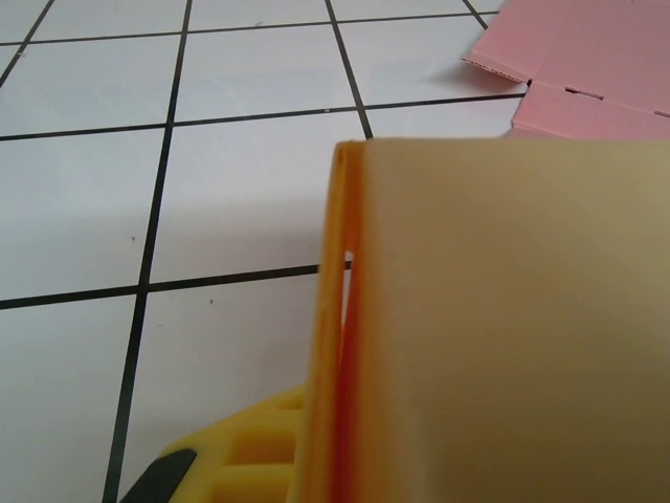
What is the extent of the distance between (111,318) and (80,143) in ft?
0.354

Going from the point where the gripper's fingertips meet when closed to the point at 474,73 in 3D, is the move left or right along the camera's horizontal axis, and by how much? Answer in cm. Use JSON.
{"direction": "right", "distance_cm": 8.1}

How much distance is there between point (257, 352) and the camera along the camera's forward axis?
0.137 meters

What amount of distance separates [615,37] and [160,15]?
0.304 m

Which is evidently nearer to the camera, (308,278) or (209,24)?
(308,278)

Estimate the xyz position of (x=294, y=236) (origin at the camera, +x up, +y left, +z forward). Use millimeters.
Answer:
(7, 15, 167)

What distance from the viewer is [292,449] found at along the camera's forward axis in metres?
0.071

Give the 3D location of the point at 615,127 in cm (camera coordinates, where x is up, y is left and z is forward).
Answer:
(6.4, -14.3, 20.7)

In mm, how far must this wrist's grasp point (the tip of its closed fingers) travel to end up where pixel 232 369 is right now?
52

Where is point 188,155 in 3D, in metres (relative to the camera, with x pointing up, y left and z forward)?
(0.047, 0.069, 0.197)

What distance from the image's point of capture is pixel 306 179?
0.613 feet

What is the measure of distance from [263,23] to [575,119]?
20.4cm

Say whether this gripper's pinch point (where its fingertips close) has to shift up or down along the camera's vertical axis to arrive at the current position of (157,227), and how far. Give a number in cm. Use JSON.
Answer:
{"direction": "up", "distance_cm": 4.5}

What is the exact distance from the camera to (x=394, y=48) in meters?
0.258

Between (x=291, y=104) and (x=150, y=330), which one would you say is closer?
(x=150, y=330)

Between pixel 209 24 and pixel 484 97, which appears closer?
pixel 484 97

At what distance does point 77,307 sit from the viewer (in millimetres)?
147

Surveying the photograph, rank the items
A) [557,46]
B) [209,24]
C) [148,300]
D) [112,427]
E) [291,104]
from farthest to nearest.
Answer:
[209,24]
[557,46]
[291,104]
[148,300]
[112,427]

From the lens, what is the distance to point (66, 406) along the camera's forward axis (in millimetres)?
127

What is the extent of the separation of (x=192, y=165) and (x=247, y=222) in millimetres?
47

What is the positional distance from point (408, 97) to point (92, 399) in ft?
0.656

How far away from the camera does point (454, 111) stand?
0.218 metres

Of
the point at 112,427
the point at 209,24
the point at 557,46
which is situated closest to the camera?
the point at 112,427

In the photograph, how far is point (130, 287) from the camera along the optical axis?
0.501 feet

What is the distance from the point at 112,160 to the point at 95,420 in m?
0.123

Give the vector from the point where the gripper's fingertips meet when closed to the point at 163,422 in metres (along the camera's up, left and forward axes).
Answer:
(-0.017, 0.052, 0.030)

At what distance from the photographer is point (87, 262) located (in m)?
0.159
